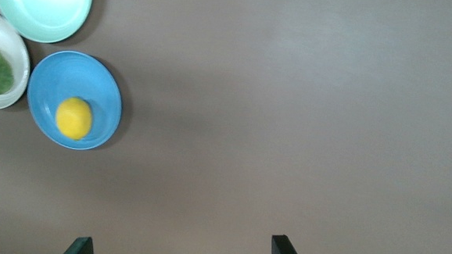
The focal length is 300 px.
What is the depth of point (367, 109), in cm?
52.7
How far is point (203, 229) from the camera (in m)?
0.641
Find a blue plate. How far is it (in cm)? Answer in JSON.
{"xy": [66, 74], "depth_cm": 60.1}
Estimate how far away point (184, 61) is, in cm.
56.1
